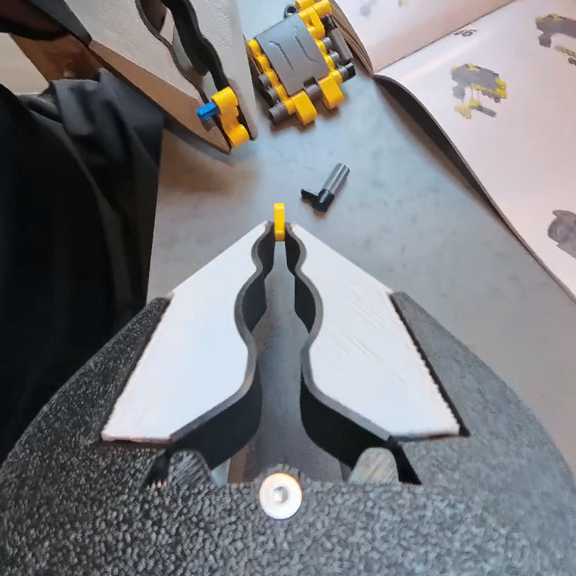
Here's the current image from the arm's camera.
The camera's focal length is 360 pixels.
What depth does the camera see the spot at pixel (442, 188) at? I need it in metres. Return JSON.
=> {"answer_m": 0.173}
What's the depth of the spot at pixel (272, 300) in this frame? I need it in metres. Return JSON.
=> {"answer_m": 0.161}
Estimate the distance between the camera and the spot at pixel (128, 293). I need it in metres. Return JSON.
=> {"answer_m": 0.260}
Of the two, the spot at pixel (304, 117) and the spot at pixel (283, 390), which is closest to the camera? Return JSON.
=> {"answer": "spot at pixel (283, 390)"}
